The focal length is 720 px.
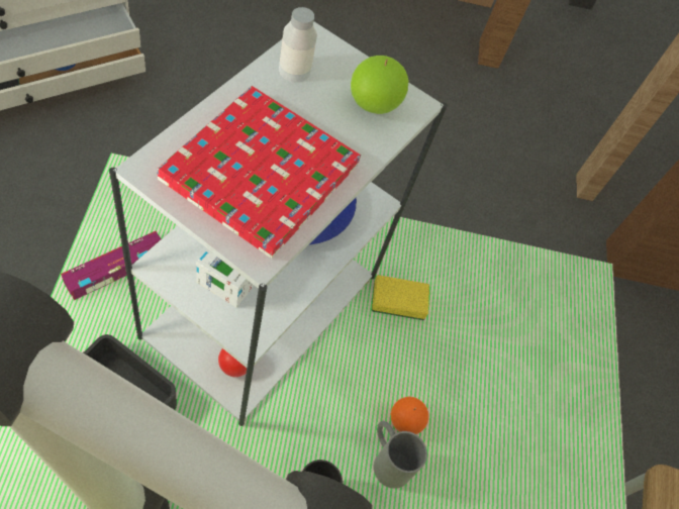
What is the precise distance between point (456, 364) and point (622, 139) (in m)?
1.364

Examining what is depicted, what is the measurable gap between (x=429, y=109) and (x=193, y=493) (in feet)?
2.055

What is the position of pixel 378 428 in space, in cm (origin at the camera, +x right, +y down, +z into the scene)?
(6.7, 30.3, 126.6)

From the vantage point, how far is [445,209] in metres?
2.577

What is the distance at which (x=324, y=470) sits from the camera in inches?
47.84

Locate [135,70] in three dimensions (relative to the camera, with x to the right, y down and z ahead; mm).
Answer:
(-720, -653, 2527)

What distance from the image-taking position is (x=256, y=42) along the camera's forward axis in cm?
285.9

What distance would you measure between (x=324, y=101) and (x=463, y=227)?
1.595 m

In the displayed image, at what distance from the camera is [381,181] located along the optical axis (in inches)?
102.24

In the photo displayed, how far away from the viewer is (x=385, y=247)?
1.377 m

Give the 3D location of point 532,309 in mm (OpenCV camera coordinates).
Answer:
(394, 112, 1505)

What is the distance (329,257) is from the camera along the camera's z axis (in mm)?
1183

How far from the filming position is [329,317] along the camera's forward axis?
1405mm

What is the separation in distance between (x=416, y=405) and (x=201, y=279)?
456 mm

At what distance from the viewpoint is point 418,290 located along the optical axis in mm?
1448

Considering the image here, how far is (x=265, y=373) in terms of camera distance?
1.323m

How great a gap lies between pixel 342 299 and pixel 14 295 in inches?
33.44

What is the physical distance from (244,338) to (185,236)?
0.663ft
